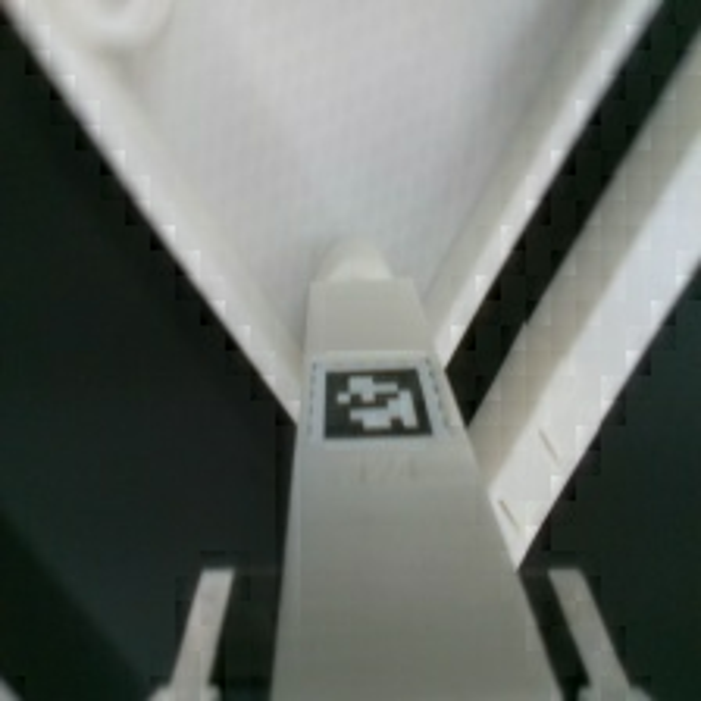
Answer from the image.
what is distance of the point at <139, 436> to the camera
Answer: The camera is separated from the point at <139, 436> by 188 mm.
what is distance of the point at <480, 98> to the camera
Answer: The camera is separated from the point at <480, 98> by 181 mm.
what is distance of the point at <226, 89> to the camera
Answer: The camera is separated from the point at <226, 89> by 172 mm.
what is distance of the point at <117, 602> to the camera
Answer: The camera is separated from the point at <117, 602> by 197 mm.
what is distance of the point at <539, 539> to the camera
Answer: The camera is separated from the point at <539, 539> by 212 mm.
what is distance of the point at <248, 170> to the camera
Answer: The camera is separated from the point at <248, 170> by 177 mm.
